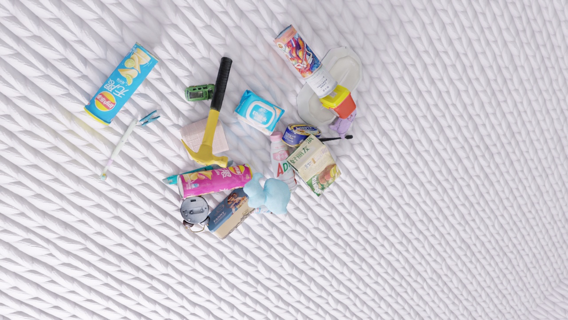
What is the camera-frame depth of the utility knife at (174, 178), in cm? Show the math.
Opposite edges: (163, 182), (233, 162)
Actual span across the view ≈ 21.5 cm
Span in pixels = √((233 − 163)² + (182 − 162)²) = 73 px
Focal length ≈ 410 px
Distance = focal length × actual span ÷ span in pixels = 410 × 21.5 ÷ 73 = 120.8 cm
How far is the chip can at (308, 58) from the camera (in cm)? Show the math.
Opposite edges: (282, 30), (332, 94)
Actual span across the view ≈ 23.2 cm
Span in pixels = √((332 − 282)² + (94 − 30)²) = 81 px
Distance = focal length × actual span ÷ span in pixels = 410 × 23.2 ÷ 81 = 117.4 cm
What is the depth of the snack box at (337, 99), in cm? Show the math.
Opposite edges: (332, 90), (351, 114)
Actual span across the view ≈ 9.1 cm
Span in pixels = √((351 − 332)² + (114 − 90)²) = 31 px
Distance = focal length × actual span ÷ span in pixels = 410 × 9.1 ÷ 31 = 120.4 cm
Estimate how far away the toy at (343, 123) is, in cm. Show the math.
Opposite edges: (356, 110), (336, 132)
Actual span across the view ≈ 9.5 cm
Span in pixels = √((356 − 336)² + (132 − 110)²) = 30 px
Distance = focal length × actual span ÷ span in pixels = 410 × 9.5 ÷ 30 = 129.8 cm
